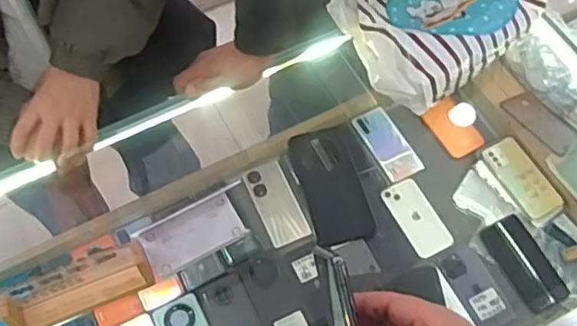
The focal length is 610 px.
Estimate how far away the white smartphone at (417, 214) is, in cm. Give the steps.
Edge pixels: (395, 183), (439, 252)
Actual span across the line of sight: about 14.9 cm
Span in the image = sqrt((439 - 395)^2 + (252 - 183)^2) = 82 px
Depth = focal length * actual span / span in the image = 610 * 14.9 / 82 = 110.8 cm
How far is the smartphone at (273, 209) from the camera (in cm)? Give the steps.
Edge pixels: (258, 166), (293, 242)
Actual span across the line of sight: about 15.4 cm
Span in the image = sqrt((293 - 258)^2 + (242 - 166)^2) = 84 px
Depth = focal length * actual span / span in the image = 610 * 15.4 / 84 = 111.8 cm
